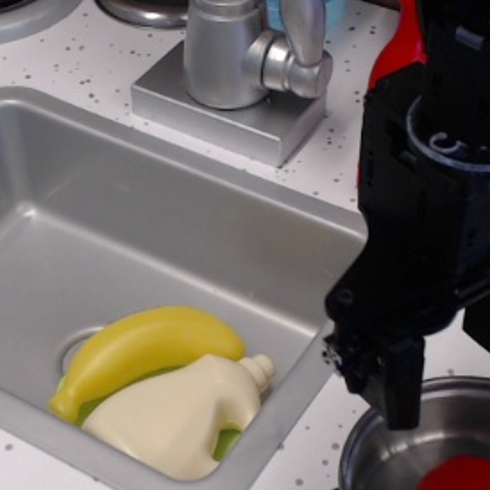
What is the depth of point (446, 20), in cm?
28.1
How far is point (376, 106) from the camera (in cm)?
31.9
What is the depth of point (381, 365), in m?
0.332
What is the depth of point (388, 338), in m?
0.326
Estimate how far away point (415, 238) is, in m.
0.331
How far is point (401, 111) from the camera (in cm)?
31.2
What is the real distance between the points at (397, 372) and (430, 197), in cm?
5.5
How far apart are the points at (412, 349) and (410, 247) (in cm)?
3.2
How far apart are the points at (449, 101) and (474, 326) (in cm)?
12.3
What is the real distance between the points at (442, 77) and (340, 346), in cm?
8.6
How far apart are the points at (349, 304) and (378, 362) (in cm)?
2.6
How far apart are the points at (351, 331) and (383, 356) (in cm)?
1.4
